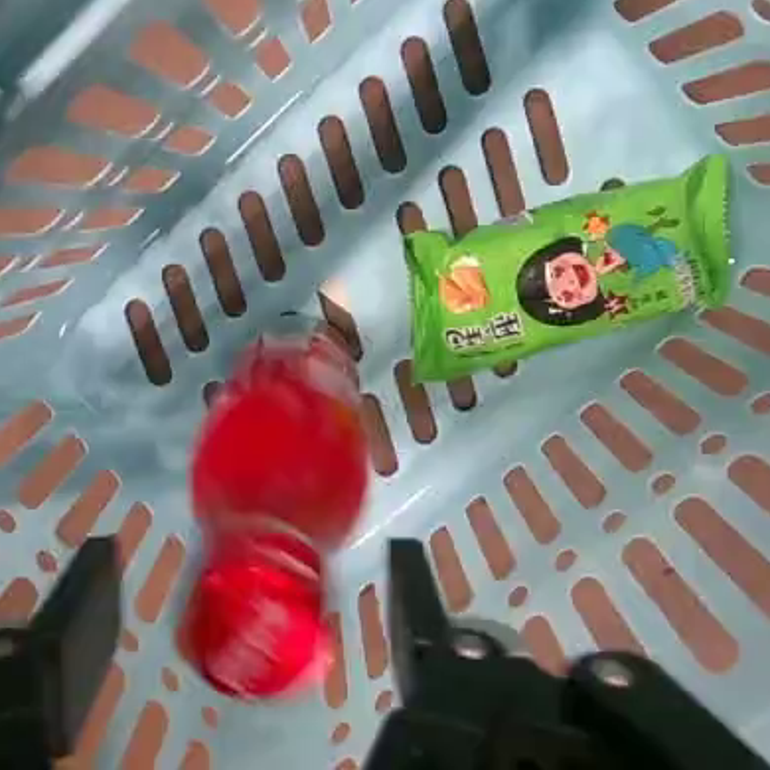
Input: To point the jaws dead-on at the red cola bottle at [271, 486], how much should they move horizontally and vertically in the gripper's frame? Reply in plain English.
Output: The planar move that aligns the end effector with the red cola bottle at [271, 486] is 0.1 centimeters to the right and 0.2 centimeters up.
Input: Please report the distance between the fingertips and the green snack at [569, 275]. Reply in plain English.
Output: The separation between the fingertips and the green snack at [569, 275] measures 17.3 centimeters.
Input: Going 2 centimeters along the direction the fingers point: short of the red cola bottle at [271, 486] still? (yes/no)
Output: yes
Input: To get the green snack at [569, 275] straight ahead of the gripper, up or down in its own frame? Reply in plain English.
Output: In the tool frame, pointing straight at the green snack at [569, 275] requires the gripper to move up.
